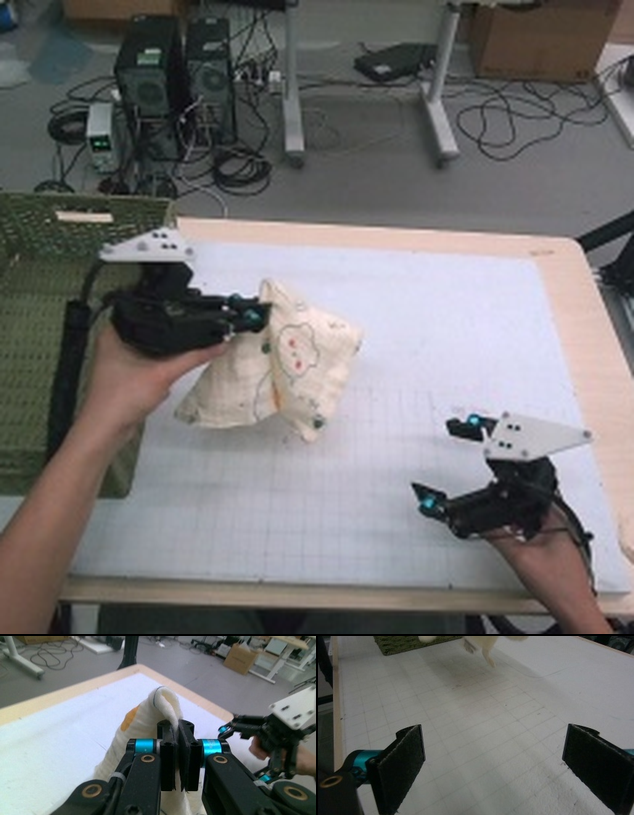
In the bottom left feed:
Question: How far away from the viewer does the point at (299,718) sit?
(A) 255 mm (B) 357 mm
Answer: A

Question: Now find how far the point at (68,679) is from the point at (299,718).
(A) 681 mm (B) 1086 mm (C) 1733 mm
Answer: C

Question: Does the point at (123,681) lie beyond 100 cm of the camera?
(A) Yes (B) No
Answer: B

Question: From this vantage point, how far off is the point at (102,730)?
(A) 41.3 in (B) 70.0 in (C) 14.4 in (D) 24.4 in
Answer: C

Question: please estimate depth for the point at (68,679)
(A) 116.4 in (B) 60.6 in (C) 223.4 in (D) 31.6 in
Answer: B

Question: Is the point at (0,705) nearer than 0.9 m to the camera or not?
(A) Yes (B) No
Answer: B

